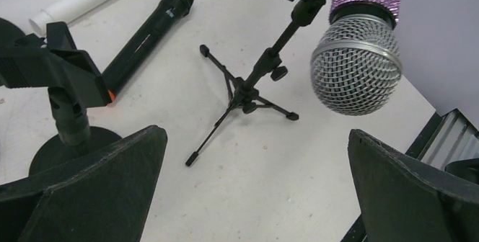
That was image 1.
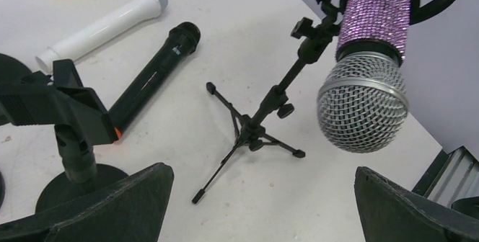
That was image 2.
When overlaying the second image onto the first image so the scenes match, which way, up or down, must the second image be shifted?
Up.
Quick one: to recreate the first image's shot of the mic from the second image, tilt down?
Yes.
